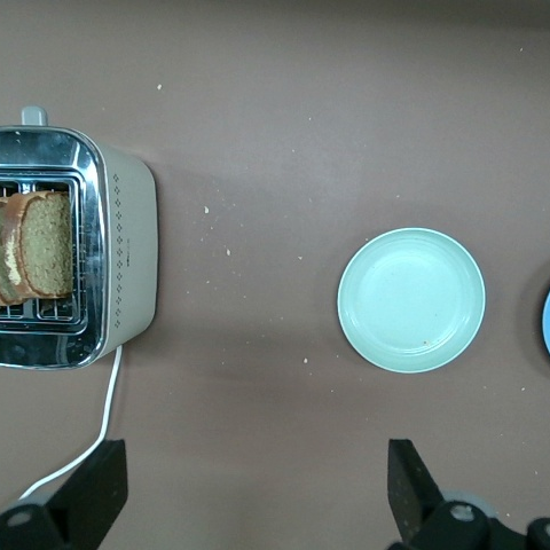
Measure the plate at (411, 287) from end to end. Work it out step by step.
True size ~ 19.7 cm
Endpoints: (338, 300), (484, 300)
Size in the image = 484 - 338 = 146 px
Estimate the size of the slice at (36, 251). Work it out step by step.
True size ~ 10.2 cm
Endpoints: (35, 191), (38, 297)
Size in the image = sqrt((38 - 35)**2 + (297 - 191)**2) = 106 px
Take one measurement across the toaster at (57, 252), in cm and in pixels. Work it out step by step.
True size ~ 24.4 cm
Endpoints: (57, 127), (57, 368)
Size in the image = 368 - 127 = 241 px
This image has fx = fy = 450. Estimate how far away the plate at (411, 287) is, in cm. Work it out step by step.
Depth = focal length * true size / size in the image = 450 * 19.7 / 146 = 60.7 cm
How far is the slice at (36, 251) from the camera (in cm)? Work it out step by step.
Depth = focal length * true size / size in the image = 450 * 10.2 / 106 = 43.3 cm
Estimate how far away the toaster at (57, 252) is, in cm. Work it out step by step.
Depth = focal length * true size / size in the image = 450 * 24.4 / 241 = 45.6 cm
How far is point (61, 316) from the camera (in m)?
0.457
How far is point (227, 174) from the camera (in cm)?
61.2
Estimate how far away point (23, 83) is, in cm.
60.6
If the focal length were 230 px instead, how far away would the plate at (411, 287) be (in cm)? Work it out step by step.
Depth = focal length * true size / size in the image = 230 * 19.7 / 146 = 31.0 cm
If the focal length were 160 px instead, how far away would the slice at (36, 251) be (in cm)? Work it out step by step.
Depth = focal length * true size / size in the image = 160 * 10.2 / 106 = 15.4 cm
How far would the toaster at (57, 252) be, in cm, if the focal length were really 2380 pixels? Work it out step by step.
Depth = focal length * true size / size in the image = 2380 * 24.4 / 241 = 241.0 cm
